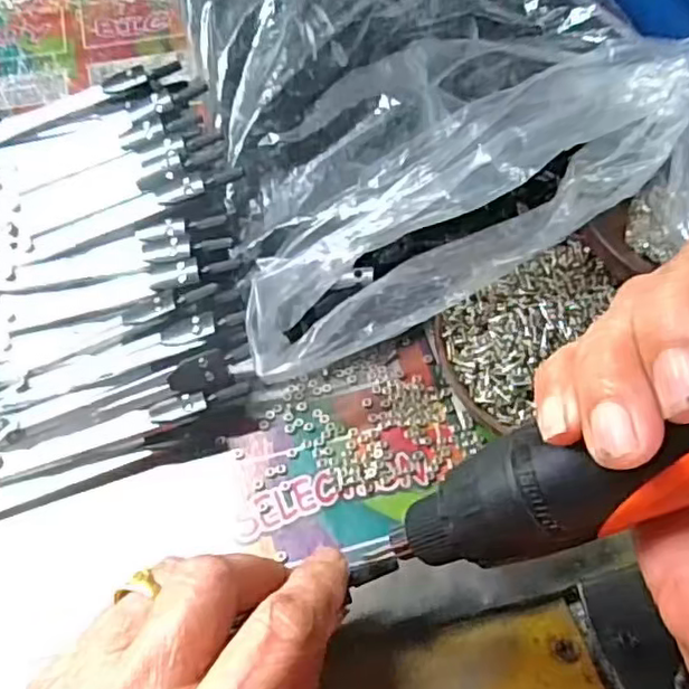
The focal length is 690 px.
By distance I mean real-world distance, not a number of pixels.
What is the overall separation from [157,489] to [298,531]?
6.4 centimetres

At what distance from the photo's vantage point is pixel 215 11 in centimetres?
37.2

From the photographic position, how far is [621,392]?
0.144m

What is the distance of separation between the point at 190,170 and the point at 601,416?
0.233 meters

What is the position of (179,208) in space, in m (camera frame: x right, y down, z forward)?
(-0.074, -0.061, 0.317)

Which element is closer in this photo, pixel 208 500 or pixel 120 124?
pixel 208 500

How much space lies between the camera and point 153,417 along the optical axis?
28.0cm

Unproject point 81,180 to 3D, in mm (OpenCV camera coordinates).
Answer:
(-124, -77, 333)

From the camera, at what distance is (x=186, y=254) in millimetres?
306

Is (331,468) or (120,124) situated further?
(120,124)

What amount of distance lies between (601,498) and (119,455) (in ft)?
0.651

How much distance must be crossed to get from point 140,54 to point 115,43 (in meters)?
0.019

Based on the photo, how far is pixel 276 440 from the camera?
0.294 m

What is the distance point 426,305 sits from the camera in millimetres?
286

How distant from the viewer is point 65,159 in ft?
1.120

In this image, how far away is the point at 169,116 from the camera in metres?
0.338

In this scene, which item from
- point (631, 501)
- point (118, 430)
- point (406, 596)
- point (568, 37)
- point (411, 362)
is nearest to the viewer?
point (631, 501)

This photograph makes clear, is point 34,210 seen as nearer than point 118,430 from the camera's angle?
No

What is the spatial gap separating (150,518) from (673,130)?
29.1 cm

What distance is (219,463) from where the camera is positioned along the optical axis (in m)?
0.292

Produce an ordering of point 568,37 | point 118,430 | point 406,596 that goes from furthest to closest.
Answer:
point 568,37, point 118,430, point 406,596

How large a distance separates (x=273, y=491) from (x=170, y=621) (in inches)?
3.86

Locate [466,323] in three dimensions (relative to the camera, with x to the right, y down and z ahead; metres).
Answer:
(0.054, -0.009, 0.301)
